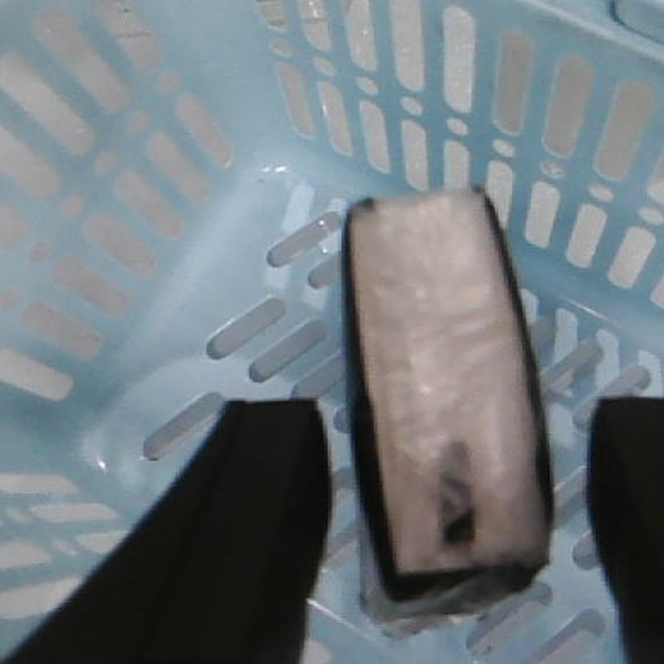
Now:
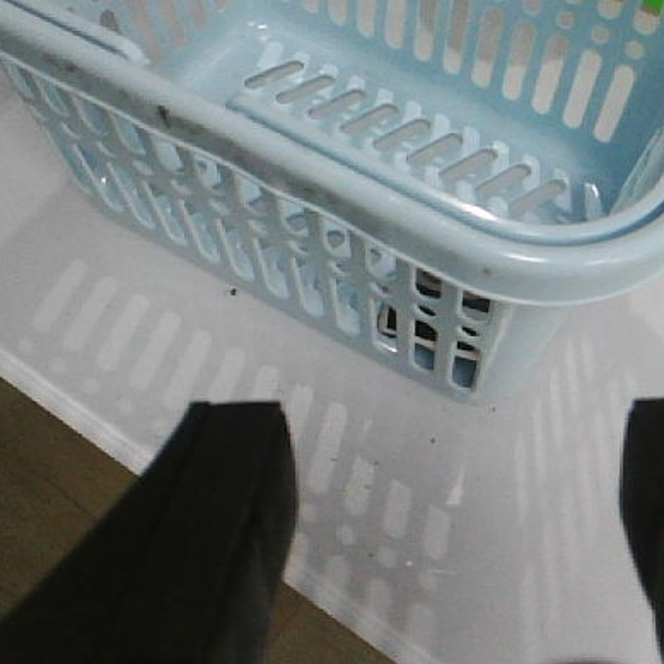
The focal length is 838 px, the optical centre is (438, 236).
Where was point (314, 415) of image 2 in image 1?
out of view
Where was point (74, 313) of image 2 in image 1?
hidden
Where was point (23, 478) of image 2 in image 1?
hidden
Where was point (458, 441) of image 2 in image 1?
out of view
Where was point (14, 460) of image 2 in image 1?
hidden
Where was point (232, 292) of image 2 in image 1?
hidden
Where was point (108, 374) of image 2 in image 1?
out of view
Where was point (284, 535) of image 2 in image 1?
on the gripper
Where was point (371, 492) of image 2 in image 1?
out of view
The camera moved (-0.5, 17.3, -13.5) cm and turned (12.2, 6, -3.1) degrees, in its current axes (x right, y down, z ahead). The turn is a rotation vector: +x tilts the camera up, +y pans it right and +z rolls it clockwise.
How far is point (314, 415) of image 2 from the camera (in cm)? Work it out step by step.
In image 1: out of view, so can't triangulate
Depth by eye ≈ 39.1 cm
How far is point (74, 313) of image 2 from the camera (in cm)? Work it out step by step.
In image 1: hidden, so can't triangulate
Depth by eye ≈ 41.0 cm
